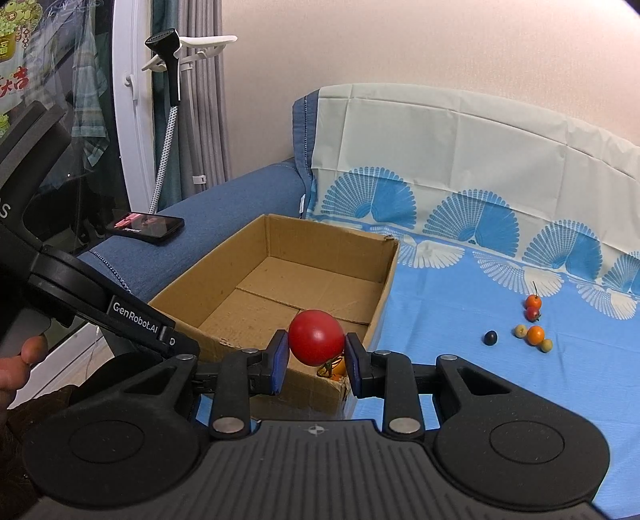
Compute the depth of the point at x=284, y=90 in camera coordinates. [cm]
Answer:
94.1
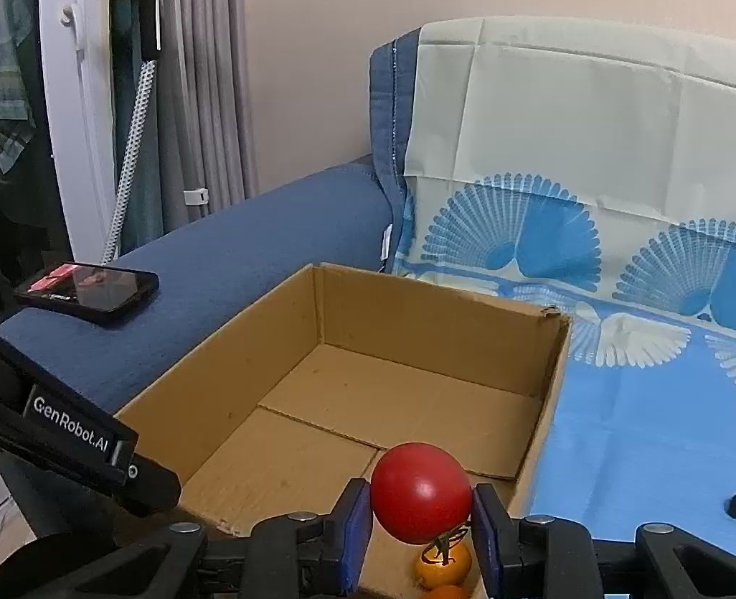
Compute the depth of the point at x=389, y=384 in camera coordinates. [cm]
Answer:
55.0
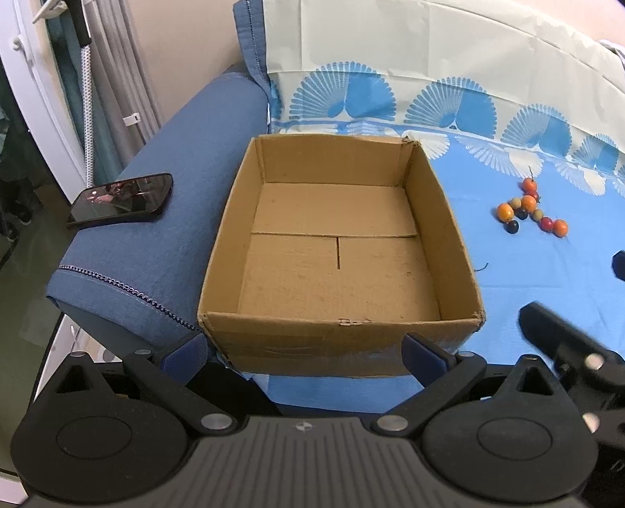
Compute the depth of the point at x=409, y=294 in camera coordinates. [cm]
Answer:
38.5
